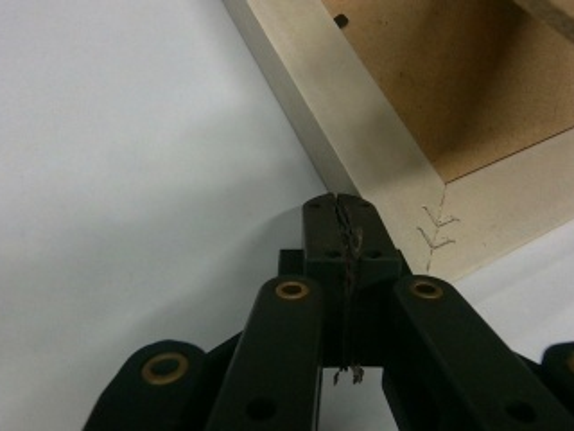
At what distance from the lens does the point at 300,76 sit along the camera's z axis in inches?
4.36

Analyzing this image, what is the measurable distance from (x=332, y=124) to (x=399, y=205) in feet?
0.09

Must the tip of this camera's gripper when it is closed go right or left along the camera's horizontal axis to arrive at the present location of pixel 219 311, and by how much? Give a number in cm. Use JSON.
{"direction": "left", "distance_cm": 3.3}

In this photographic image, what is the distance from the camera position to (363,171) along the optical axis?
103mm

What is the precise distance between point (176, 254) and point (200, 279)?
0.034 feet

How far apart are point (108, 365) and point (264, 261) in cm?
5.0

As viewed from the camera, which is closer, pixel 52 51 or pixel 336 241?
pixel 336 241

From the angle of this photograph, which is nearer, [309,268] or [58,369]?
[309,268]

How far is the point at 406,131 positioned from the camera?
117 millimetres

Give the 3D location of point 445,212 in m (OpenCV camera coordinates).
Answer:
(0.044, -0.001, 0.107)

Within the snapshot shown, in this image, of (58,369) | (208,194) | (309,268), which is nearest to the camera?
(309,268)

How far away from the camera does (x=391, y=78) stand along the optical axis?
14.9 cm

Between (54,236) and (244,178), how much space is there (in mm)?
58

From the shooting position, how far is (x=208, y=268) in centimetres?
11.6

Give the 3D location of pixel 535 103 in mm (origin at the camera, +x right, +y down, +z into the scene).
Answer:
(104, -47, 159)

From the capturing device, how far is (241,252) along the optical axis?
4.70 inches

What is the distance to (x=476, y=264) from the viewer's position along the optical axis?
101 millimetres

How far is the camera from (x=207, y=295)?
0.11 metres

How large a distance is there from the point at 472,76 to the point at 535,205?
0.239 feet

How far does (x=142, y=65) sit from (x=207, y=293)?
8.3 cm

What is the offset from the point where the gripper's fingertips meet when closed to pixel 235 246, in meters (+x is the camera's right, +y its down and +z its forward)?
(-0.029, 0.002, 0.007)

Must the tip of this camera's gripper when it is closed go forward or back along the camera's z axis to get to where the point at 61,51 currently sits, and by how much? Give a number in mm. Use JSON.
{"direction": "forward", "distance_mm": 24}

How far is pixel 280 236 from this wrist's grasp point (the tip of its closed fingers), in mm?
18

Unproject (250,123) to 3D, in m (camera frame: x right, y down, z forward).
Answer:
(-0.013, -0.032, 0.136)

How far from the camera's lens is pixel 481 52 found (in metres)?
0.17

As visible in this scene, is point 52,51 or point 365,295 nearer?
point 365,295

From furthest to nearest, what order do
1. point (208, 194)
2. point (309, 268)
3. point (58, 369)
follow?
point (208, 194)
point (58, 369)
point (309, 268)
